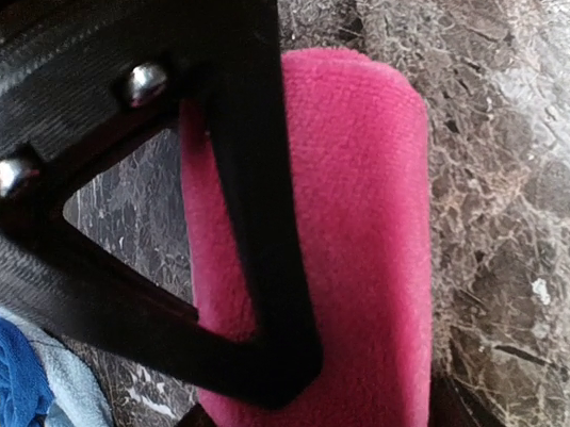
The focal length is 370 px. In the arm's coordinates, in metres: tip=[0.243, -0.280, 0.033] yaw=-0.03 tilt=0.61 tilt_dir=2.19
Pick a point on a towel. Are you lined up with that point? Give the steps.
Towel: pixel (357, 125)
Going straight down, the gripper lands at: (337, 402)
Gap right in the image ≈ 0.015 m
Gap up in the image ≈ 0.068 m
Image right, in the arm's axes = (cos(yaw), sin(yaw)) = (cos(-0.03), sin(-0.03)) = (1.000, -0.030)
Image up, in the arm's axes = (-sin(yaw), cos(yaw)) = (0.030, 1.000)
Move = gap right · image right + gap up · image up = 0.015 · (1.000, -0.030) + 0.068 · (0.030, 1.000) = (0.017, 0.068) m
Goal = tip + move = (0.243, -0.280) + (0.017, 0.068) = (0.260, -0.212) m
Distance to move = √(0.017² + 0.068²) = 0.070 m
Lined up (within 0.02 m)? 0.070 ≥ 0.02, so no
